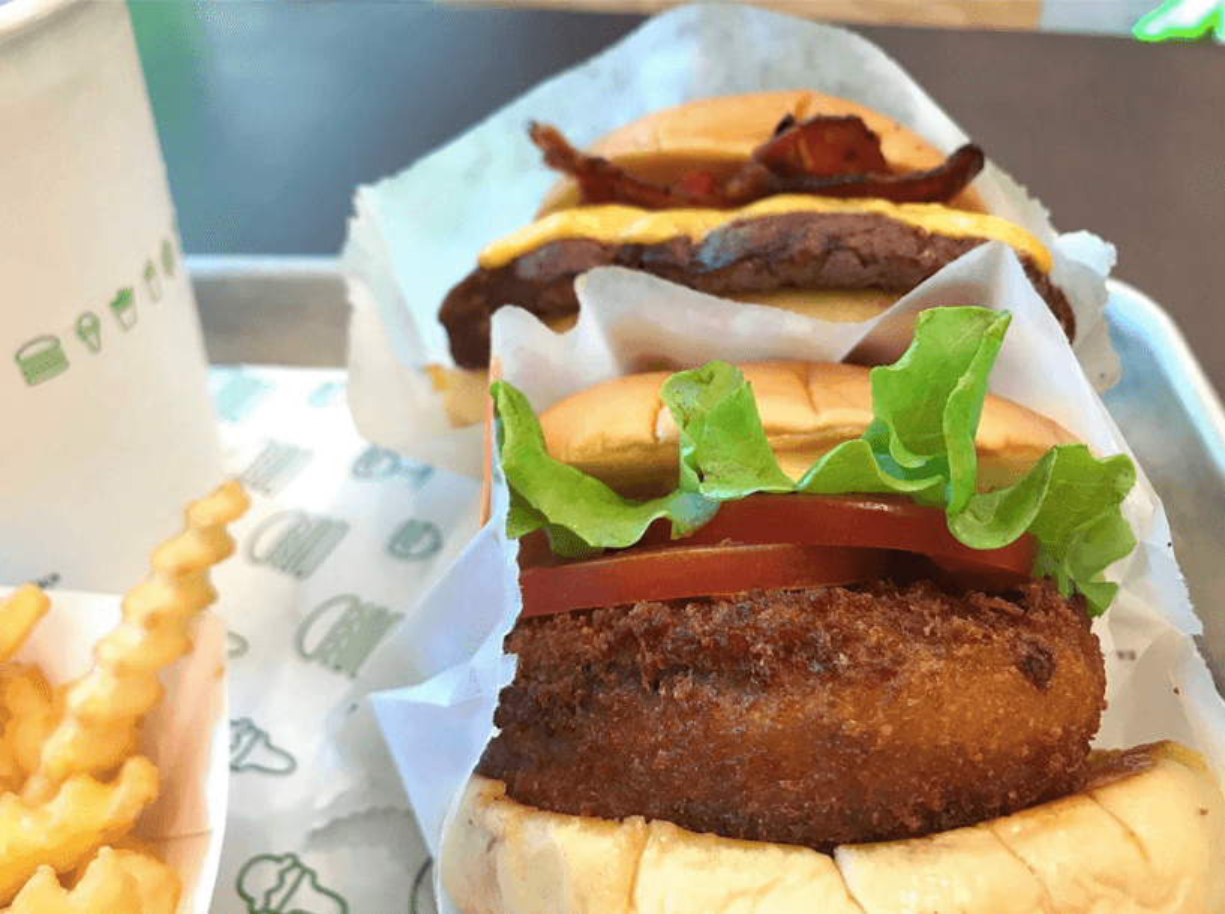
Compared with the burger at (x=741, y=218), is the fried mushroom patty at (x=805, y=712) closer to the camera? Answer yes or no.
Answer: yes
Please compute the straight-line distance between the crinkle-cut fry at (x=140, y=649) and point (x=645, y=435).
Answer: about 0.081 m
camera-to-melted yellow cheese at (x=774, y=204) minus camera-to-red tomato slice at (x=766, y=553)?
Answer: about 0.063 m
